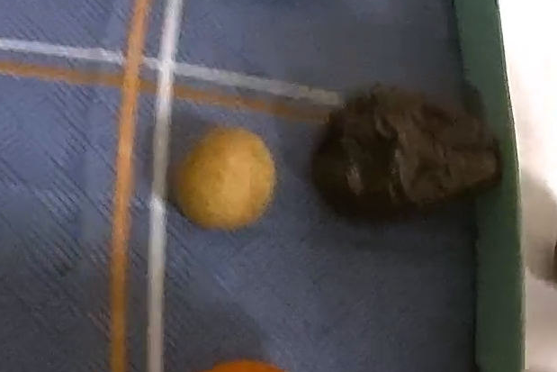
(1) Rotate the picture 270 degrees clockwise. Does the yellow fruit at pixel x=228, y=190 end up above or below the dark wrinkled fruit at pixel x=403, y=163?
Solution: below
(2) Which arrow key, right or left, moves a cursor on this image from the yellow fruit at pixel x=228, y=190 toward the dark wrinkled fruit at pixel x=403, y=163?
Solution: right
